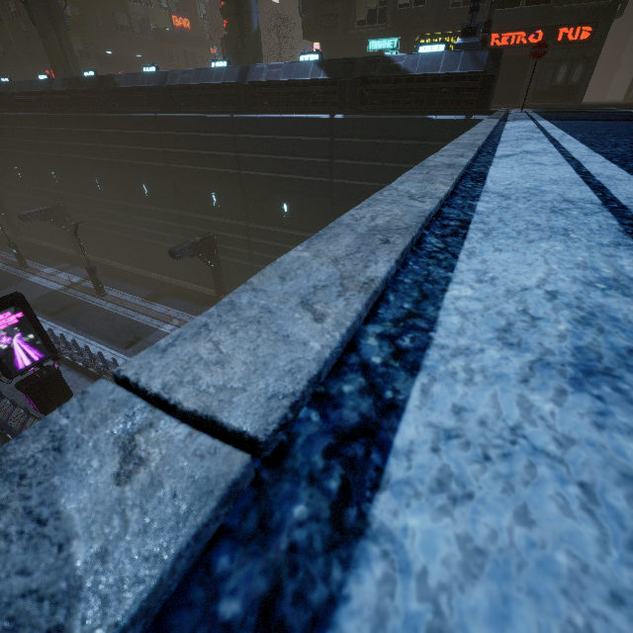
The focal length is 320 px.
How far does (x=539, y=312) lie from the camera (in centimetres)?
64

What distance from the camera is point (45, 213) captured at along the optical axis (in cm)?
2800

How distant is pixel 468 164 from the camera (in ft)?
6.91

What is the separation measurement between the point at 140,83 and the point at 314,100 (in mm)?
12163

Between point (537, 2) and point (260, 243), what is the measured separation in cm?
1984

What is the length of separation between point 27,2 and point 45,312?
2270cm

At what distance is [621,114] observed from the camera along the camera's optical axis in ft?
27.5

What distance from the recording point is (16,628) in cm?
24

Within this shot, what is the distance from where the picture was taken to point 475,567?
304mm

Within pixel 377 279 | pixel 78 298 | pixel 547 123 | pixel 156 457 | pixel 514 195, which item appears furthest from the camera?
pixel 78 298

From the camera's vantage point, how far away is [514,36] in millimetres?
18562

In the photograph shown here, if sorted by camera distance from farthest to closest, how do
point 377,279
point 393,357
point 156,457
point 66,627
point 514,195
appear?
1. point 514,195
2. point 377,279
3. point 393,357
4. point 156,457
5. point 66,627

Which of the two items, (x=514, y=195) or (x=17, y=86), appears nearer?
(x=514, y=195)

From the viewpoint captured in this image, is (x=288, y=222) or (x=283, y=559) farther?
(x=288, y=222)

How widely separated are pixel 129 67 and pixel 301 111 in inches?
1568

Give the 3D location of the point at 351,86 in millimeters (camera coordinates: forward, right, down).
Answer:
(14289, 1585, -10382)

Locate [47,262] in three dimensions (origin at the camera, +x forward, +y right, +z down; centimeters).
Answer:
(3027, -2568, -515)

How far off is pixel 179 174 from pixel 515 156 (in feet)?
75.2

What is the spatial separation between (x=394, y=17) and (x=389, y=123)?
11570 mm

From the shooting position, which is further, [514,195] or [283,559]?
[514,195]

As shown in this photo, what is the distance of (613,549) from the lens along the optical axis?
11.7 inches

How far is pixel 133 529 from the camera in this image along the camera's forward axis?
0.30 meters

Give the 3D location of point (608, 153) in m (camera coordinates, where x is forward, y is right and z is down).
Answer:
(2.42, 2.24, -1.25)
